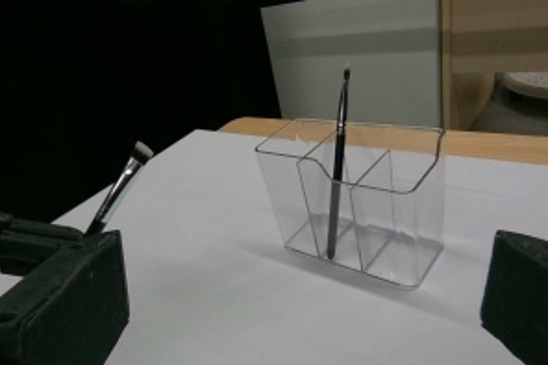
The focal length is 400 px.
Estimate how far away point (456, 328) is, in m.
0.261
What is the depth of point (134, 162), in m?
0.212
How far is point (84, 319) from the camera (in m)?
0.074
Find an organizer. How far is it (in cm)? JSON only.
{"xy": [389, 226], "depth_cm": 27.1}
